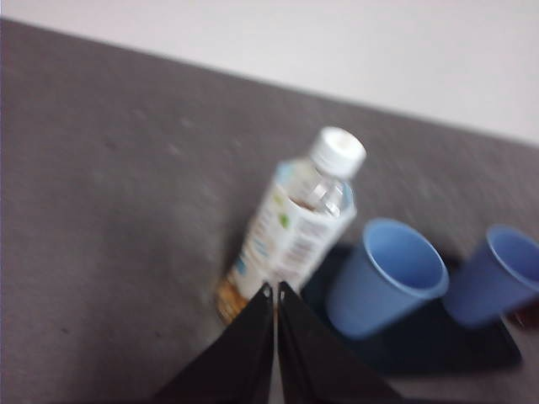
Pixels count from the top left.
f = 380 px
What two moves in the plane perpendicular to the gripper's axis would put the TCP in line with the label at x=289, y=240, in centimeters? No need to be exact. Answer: In the gripper frame, pointing the fingers straight at the label at x=289, y=240 calls for a shift of 1 centimeter to the right and 5 centimeters down.
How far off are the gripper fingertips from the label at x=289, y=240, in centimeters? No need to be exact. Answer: The fingertips are 14 centimeters from the label at x=289, y=240.
